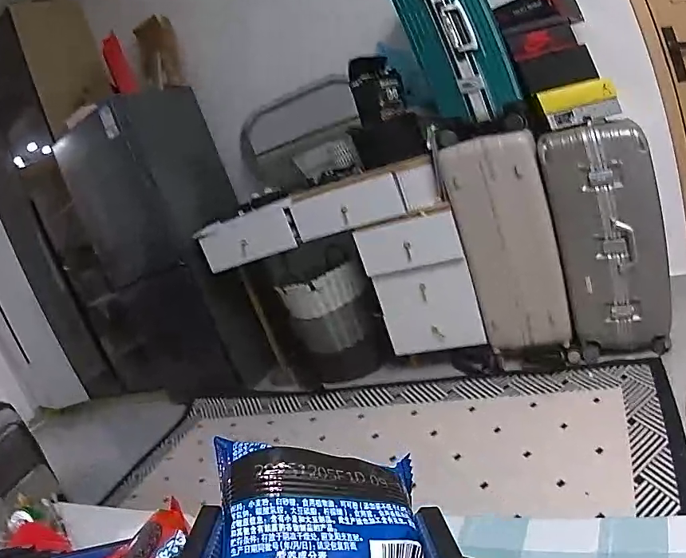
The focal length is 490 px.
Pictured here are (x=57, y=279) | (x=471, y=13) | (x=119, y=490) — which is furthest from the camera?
(x=57, y=279)

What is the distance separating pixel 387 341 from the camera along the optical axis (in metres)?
2.231

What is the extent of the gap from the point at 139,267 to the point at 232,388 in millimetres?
807

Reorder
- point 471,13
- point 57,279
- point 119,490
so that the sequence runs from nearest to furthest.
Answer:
1. point 471,13
2. point 119,490
3. point 57,279

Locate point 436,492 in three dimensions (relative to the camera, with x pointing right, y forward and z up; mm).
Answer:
(287, 1338, -623)

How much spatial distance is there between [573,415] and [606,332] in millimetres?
382

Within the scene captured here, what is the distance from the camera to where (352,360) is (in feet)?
7.040

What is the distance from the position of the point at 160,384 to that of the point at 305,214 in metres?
1.489

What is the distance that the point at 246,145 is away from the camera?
7.987 feet

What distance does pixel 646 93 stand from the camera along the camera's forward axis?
1679 millimetres

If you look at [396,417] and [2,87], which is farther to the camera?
[2,87]

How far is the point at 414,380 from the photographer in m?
1.992

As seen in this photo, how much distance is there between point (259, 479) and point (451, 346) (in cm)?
189.8

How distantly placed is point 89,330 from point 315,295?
67.23 inches

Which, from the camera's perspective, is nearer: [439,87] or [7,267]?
[439,87]

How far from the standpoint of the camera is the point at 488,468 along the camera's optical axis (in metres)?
1.358

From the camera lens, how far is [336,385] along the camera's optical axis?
2179mm

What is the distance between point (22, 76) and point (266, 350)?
2.212 meters

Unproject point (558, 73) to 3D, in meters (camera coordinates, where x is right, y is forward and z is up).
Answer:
(0.758, 1.537, 0.780)

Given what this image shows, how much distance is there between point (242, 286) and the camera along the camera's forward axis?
95.07 inches

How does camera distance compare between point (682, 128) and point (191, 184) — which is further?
point (191, 184)

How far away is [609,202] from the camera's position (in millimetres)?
1466

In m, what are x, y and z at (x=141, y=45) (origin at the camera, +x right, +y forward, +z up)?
(-1.091, 2.420, 1.407)
